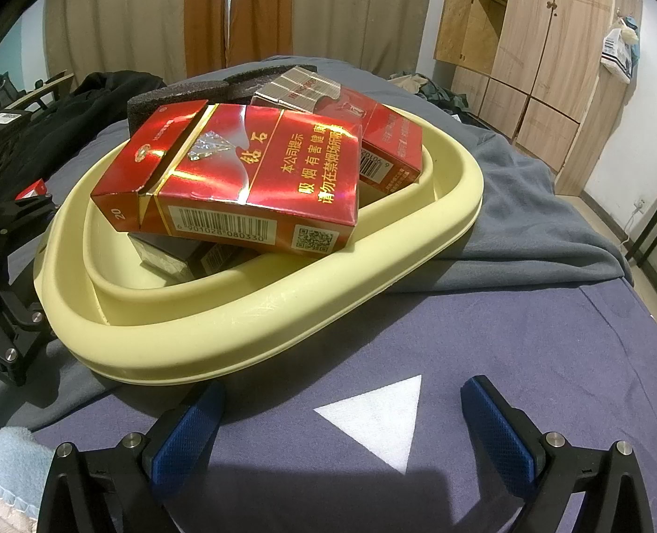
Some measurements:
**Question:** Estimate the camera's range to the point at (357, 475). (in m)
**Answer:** The point at (357, 475) sits about 0.084 m away.

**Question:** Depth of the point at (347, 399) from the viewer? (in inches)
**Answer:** It's about 4.1 in away.

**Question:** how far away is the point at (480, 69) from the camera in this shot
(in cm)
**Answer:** The point at (480, 69) sits about 146.5 cm away.

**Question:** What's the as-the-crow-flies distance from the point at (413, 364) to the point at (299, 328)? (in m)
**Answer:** 0.060 m or so.

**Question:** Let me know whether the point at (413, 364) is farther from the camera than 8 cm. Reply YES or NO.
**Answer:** YES

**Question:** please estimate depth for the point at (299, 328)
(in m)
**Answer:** I'd say 0.080 m.

